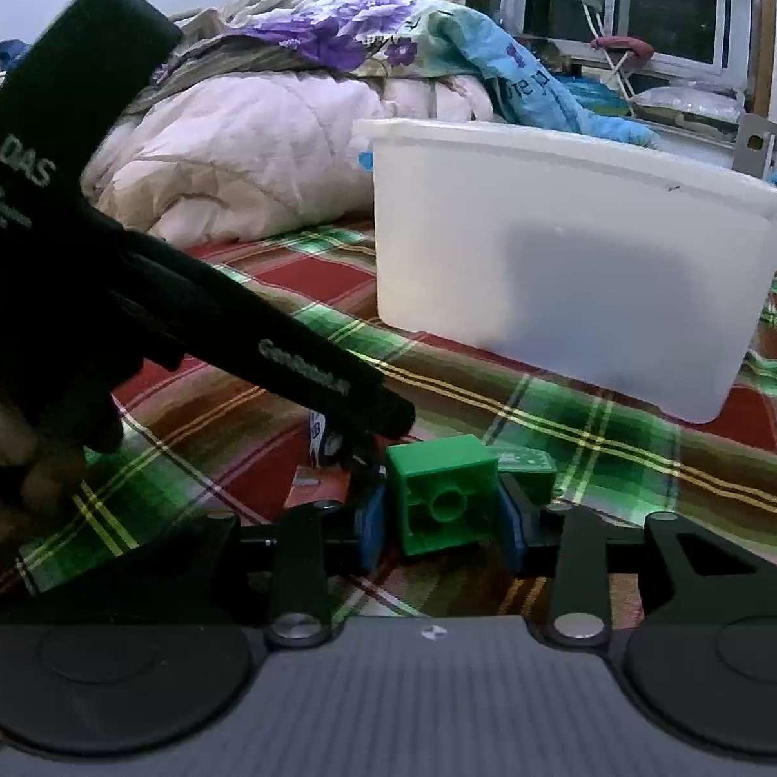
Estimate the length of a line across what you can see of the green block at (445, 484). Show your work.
Physical size: about 3.2 cm
Opposite edges: (438, 439), (455, 547)
Size in pixels = sqrt((455 - 438)^2 + (547 - 439)^2) = 109 px
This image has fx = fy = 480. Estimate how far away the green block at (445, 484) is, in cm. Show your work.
Distance = focal length * physical size / size in pixels = 480 * 3.2 / 109 = 14.1 cm
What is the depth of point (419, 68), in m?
0.512
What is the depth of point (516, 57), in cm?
54.8
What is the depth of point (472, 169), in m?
0.248
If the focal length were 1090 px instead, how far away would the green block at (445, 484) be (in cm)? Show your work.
Distance = focal length * physical size / size in pixels = 1090 * 3.2 / 109 = 32.0 cm
